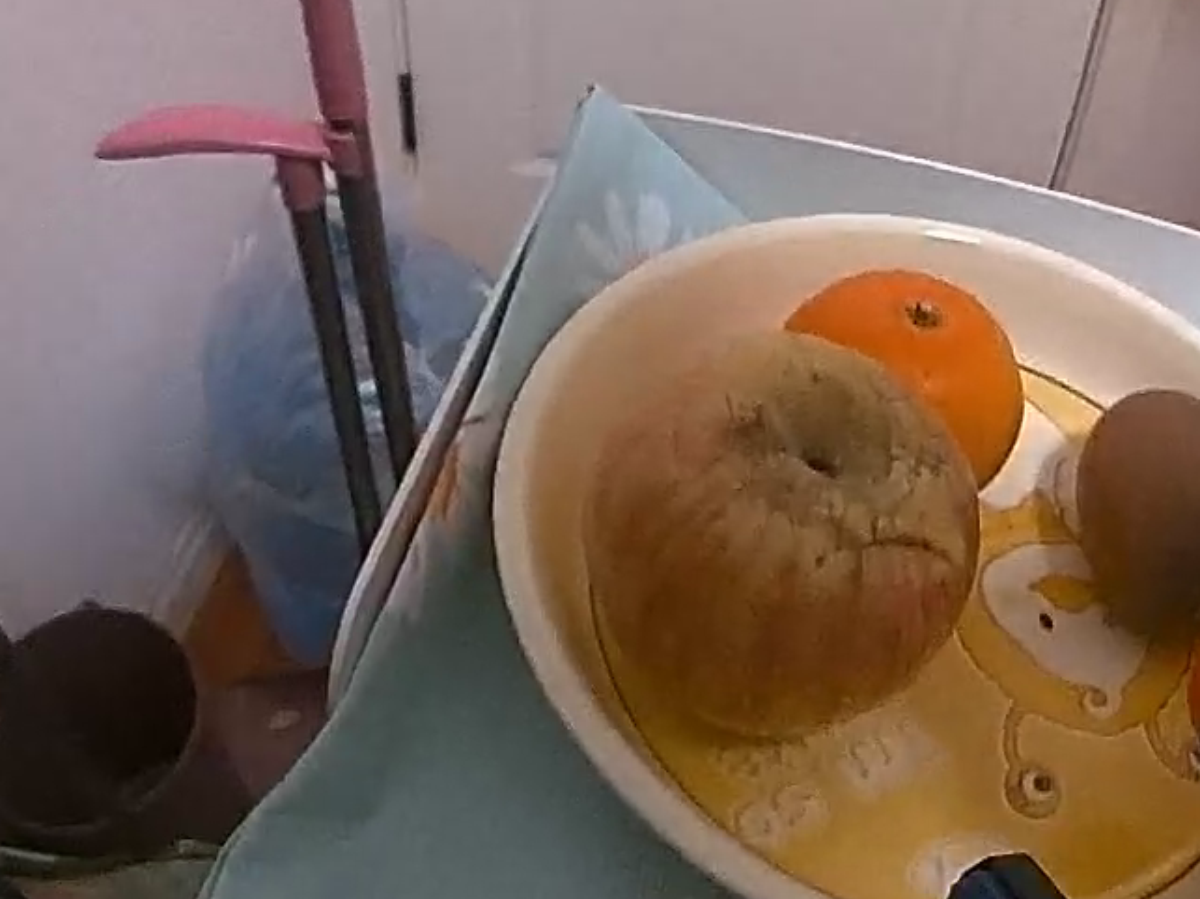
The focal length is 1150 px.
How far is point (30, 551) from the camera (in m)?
0.873
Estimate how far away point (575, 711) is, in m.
0.187
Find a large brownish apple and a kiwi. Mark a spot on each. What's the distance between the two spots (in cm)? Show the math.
Large brownish apple: at (788, 519), depth ≈ 17.0 cm
Kiwi: at (1182, 526), depth ≈ 20.3 cm
Gap across the image ≈ 9.8 cm
Depth gap = 20.3 - 17.0 = 3.3 cm
Total distance = √(gap across the image² + depth gap²) = √(9.8² + 3.3²) = 10.3 cm
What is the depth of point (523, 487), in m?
0.219
